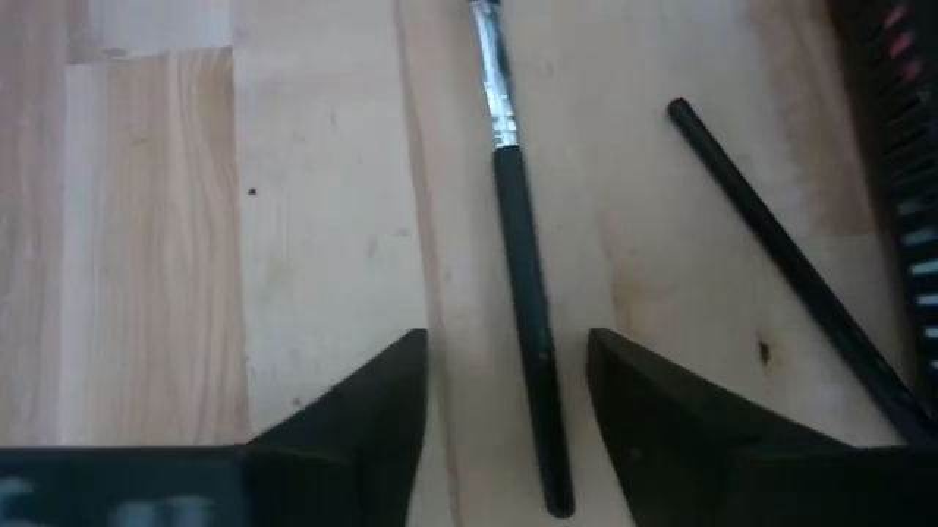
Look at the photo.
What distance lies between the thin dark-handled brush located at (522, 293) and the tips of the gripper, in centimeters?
about 1.8 centimeters
